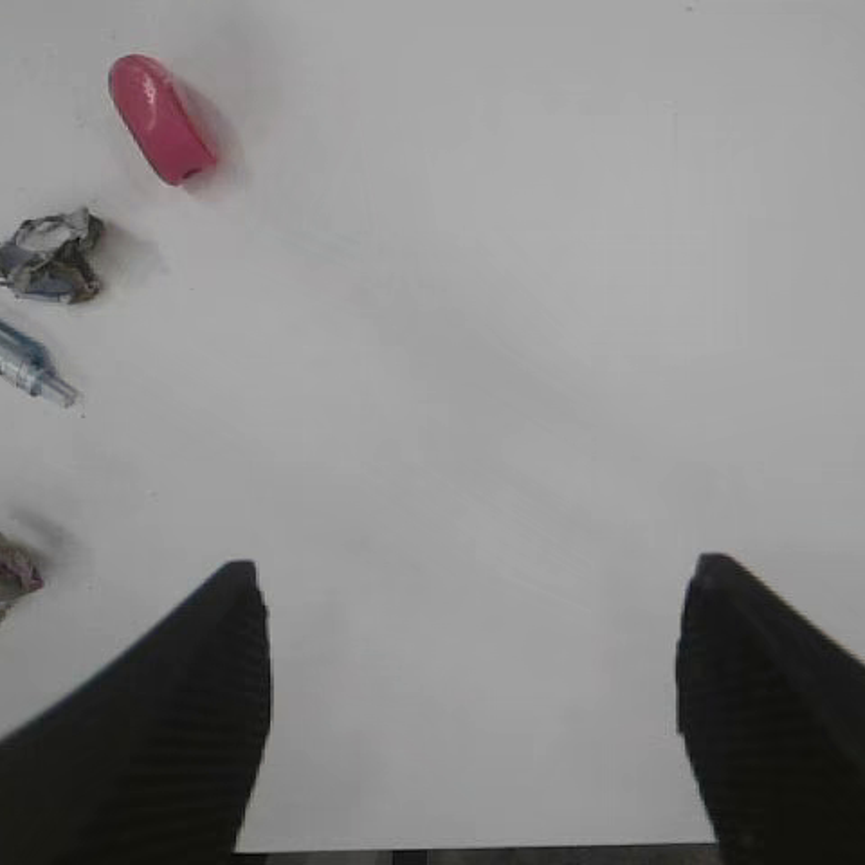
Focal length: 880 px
how far do I still have to push forward to be even with the pink sharpener
(A) 0.199 m
(B) 0.107 m
Answer:
(A)
In this wrist-cam shot, is the pink sharpener on the left or the right side of the fingers?
(A) right
(B) left
Answer:
(B)
